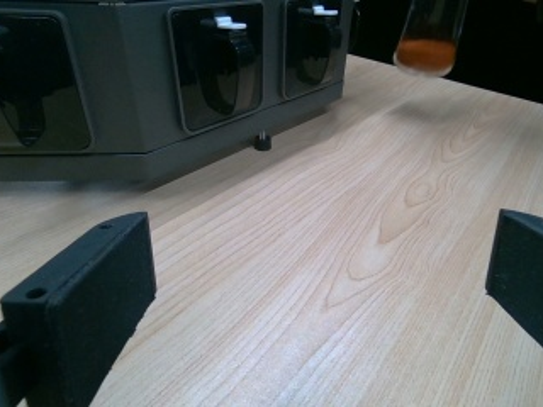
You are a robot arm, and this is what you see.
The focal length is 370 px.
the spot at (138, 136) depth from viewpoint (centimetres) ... 26
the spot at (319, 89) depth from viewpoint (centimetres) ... 40
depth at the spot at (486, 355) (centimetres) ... 19
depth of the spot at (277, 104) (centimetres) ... 36
